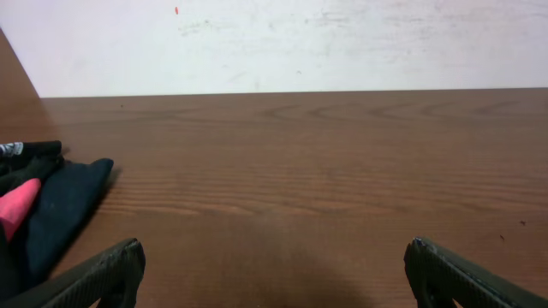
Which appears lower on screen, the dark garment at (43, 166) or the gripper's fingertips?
The gripper's fingertips are lower in the photo.
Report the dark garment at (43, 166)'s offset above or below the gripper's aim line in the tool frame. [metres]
The gripper's vertical error to the dark garment at (43, 166), expressed in its own frame, is 0.090 m down.
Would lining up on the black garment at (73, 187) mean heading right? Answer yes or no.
No
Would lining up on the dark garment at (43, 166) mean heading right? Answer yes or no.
No
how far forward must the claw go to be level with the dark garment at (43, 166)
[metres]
Still 0.226 m.
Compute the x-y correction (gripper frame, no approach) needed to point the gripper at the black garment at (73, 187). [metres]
It's 0.236 m to the left and 0.104 m down in the gripper's frame.
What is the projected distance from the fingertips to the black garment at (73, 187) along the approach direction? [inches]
About 7.9 in.
